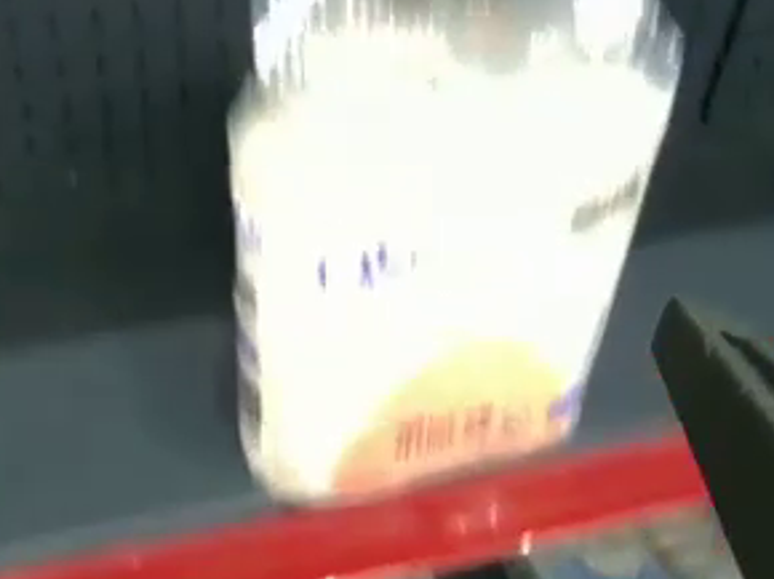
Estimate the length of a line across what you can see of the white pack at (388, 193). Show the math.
Physical size ≈ 14.0 cm
Endpoints: (232, 173), (634, 225)
Size in the image = sqrt((634 - 232)^2 + (225 - 173)^2) = 405 px
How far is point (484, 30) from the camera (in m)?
0.262
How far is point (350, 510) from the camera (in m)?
0.362
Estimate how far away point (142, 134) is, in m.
0.537
